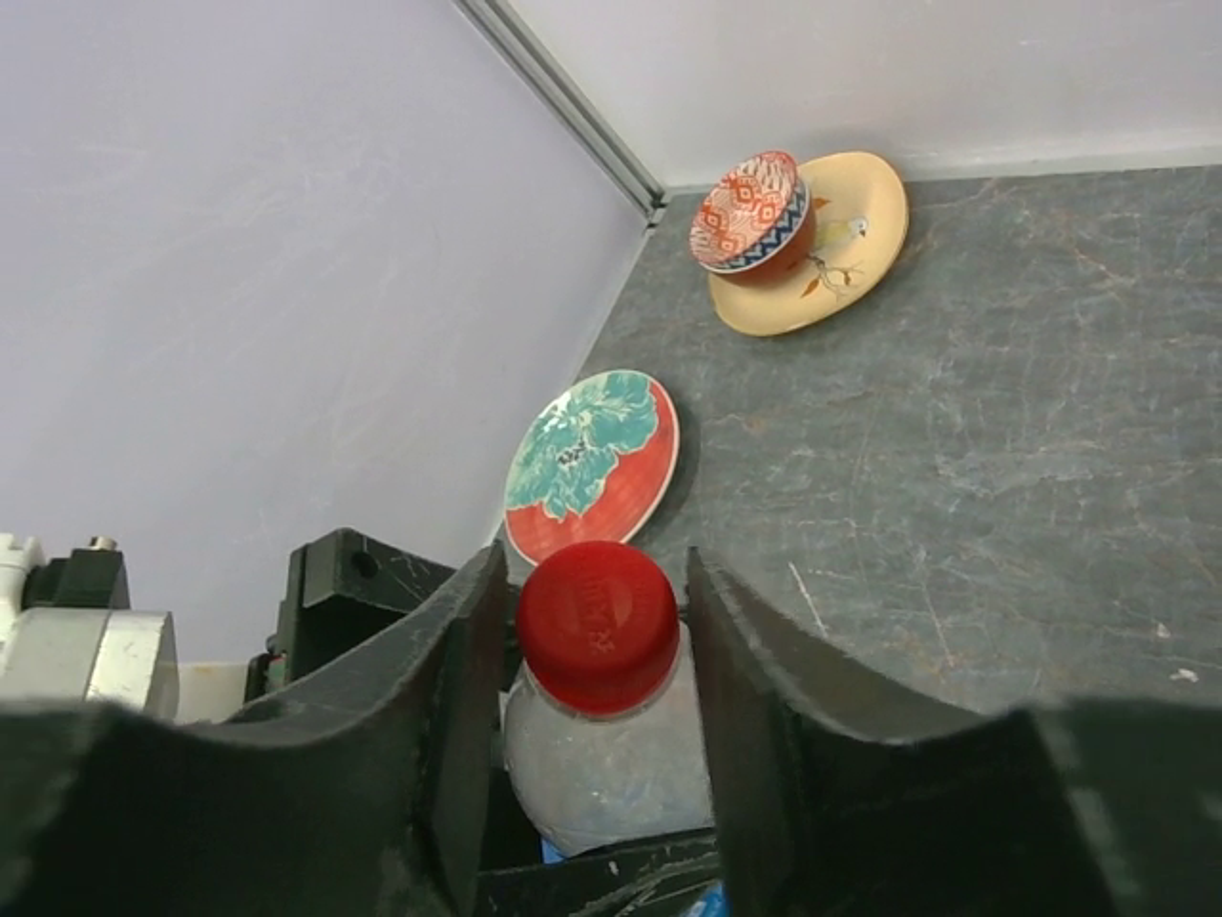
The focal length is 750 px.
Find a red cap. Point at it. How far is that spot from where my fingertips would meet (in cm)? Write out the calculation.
Where the fingertips would meet: at (597, 564), depth ≈ 14.9 cm
Red cap: at (596, 606), depth ≈ 14.4 cm
Forward = object depth - fingertip depth = 14.4 - 14.9 = -0.5 cm
Right of the fingertips ≈ 0.0 cm
Down from the fingertips ≈ 0.7 cm
Total distance = sqrt(forward^2 + right^2 + down^2) = sqrt((-0.5)^2 + 0.0^2 + 0.7^2) = 0.9 cm
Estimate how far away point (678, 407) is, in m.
0.734
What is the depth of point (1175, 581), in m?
0.428
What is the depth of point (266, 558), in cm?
73.5
